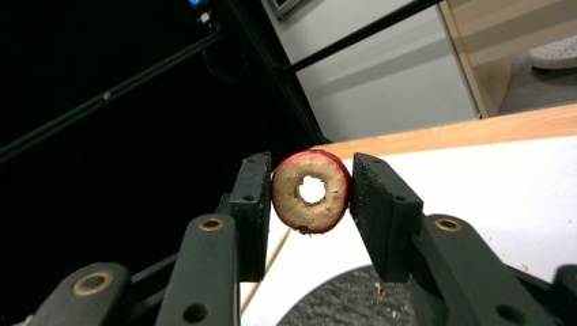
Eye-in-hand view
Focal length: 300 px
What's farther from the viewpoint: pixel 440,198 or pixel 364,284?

pixel 440,198

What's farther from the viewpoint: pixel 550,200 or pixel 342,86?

pixel 342,86

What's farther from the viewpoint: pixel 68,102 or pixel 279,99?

pixel 279,99

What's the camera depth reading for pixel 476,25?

around 121.3cm

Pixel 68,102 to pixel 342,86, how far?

around 132.3cm

